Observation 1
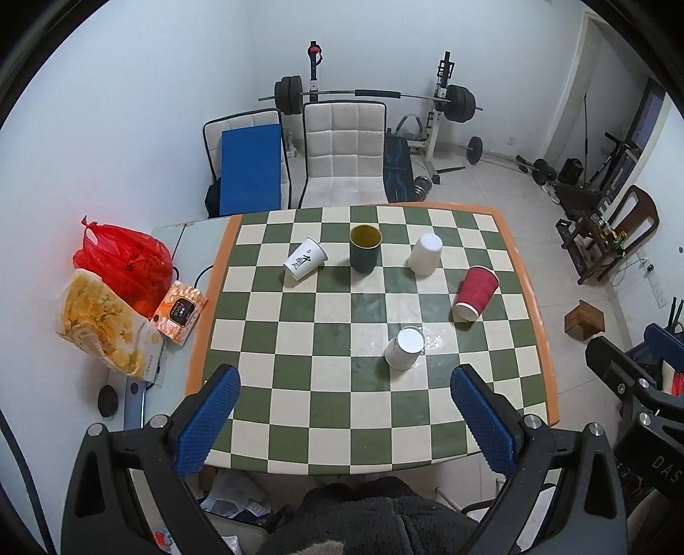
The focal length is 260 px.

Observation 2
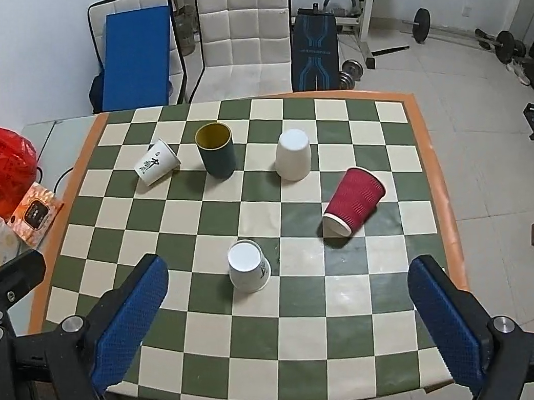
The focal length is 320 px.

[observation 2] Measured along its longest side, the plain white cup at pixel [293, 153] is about 10.9 cm.
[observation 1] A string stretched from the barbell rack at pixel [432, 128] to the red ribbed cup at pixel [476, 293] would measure 206.2 cm.
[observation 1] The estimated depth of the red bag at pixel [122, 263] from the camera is 44.0 cm.
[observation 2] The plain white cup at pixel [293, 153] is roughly 6.8 cm across.
